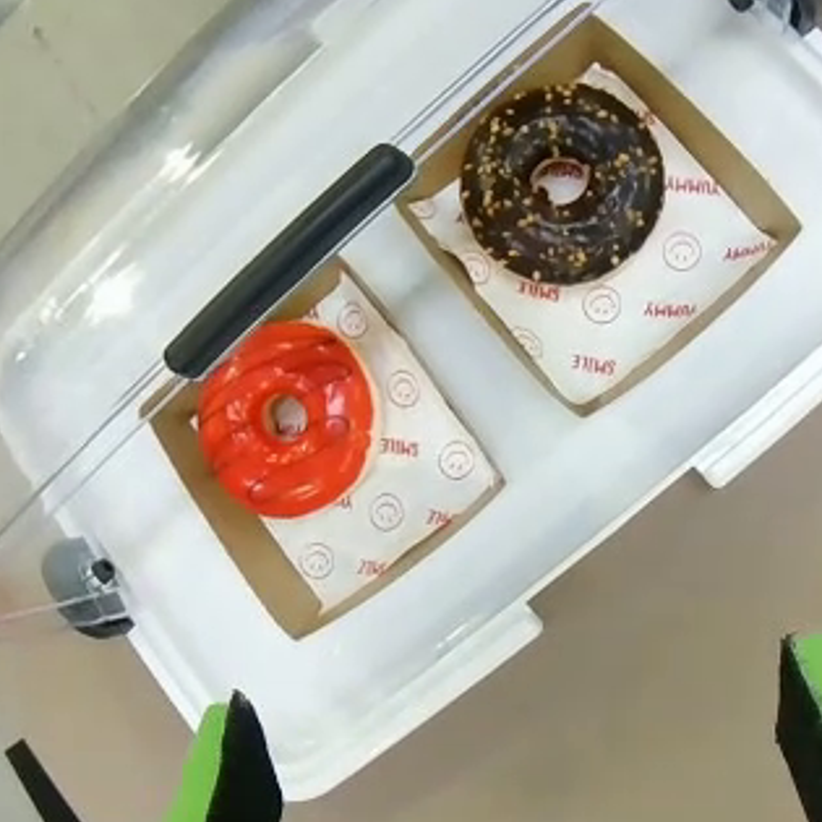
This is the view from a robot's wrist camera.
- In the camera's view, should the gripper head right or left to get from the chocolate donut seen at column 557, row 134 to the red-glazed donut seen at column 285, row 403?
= left
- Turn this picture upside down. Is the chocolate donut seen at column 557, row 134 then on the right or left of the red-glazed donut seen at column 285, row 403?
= left
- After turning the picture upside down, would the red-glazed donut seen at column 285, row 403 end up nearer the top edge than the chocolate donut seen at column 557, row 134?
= yes
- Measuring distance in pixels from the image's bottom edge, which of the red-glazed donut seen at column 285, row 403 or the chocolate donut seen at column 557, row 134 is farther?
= the chocolate donut
